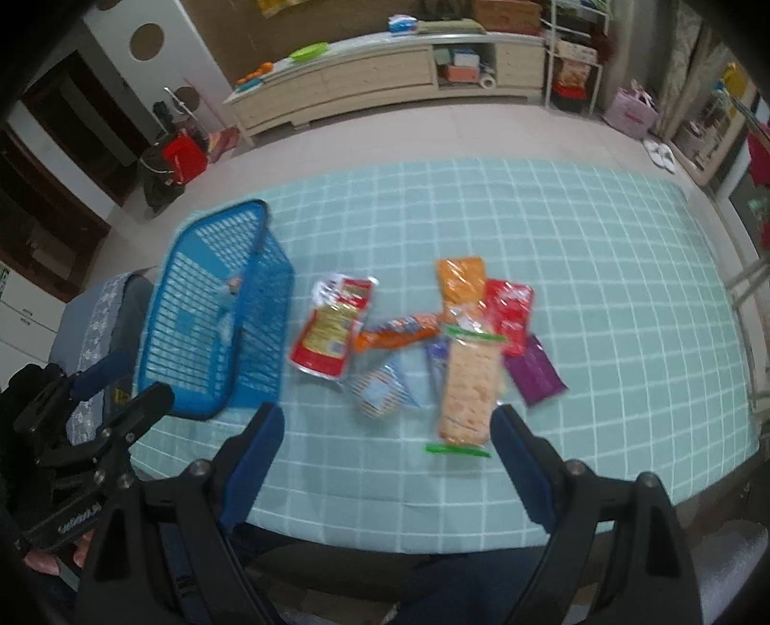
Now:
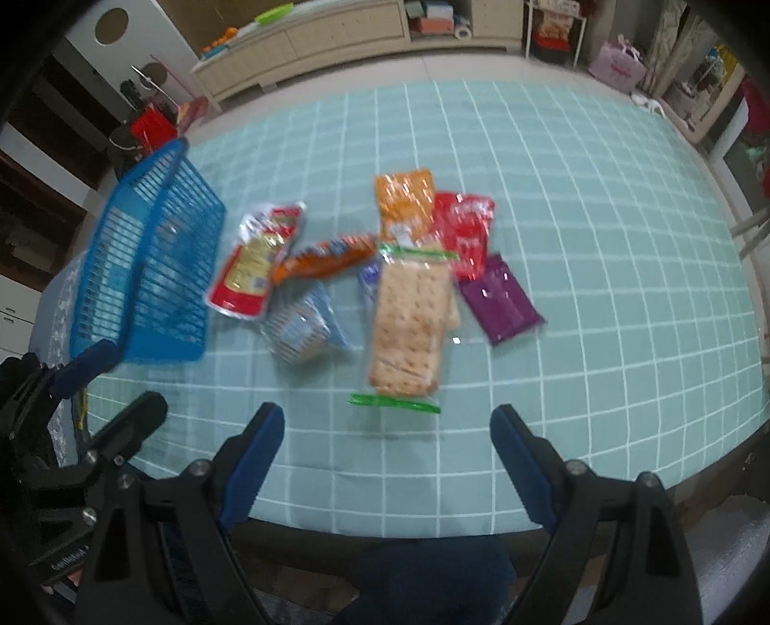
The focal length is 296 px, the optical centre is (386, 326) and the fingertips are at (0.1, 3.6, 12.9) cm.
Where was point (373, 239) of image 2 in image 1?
[438, 319]
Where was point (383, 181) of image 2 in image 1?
[445, 266]
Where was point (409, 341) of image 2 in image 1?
[470, 404]
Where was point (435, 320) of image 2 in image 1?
[489, 389]
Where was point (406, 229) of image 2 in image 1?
[465, 313]
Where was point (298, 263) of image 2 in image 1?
[379, 337]
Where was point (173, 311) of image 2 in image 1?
[246, 361]
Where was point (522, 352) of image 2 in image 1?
[549, 411]
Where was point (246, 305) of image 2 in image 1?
[325, 365]
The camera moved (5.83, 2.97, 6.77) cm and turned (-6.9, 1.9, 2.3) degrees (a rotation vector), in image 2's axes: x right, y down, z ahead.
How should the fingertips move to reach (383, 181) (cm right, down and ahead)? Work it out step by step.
Match in image 1: (445, 266)
Lens distortion: small
Corrected for the turn = (445, 266) rotated by (6.9, -1.9, -2.3) degrees = (433, 226)
Parallax in x = 433 - 383 = 50 px
Pixels from centre = 433 - 386 = 47 px
Depth = (focal length * move right - pixels from centre * move ahead) / parallax = (296 * 5.83 - 47 * 6.77) / 50 = (1725.68 - 318.19) / 50 = 1407.49 / 50 = 28.1 cm
Right of the camera: about -0.3 cm
Down from the camera: about -15.1 cm
From the fingertips = (right, down, depth) - fingertips = (-0.3, -15.1, 28.1) - (0.1, 3.6, 12.9) = (-0.4, -18.7, 15.2) cm
Is that point where the fingertips would close? no
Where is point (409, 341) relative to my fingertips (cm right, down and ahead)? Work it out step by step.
Match in image 1: (470, 404)
Lens distortion: too large to triangulate
Depth: about 21.1 cm
Right of the camera = (x - centre x) * depth / focal length = (409 - 386) * 21.1 / 296 = 1.6 cm
Down from the camera = (y - centre y) * depth / focal length = (341 - 326) * 21.1 / 296 = 1.1 cm
From the fingertips = (right, down, depth) - fingertips = (1.6, 1.1, 21.1) - (0.1, 3.6, 12.9) = (1.5, -2.5, 8.2) cm
Is that point where the fingertips would close? no
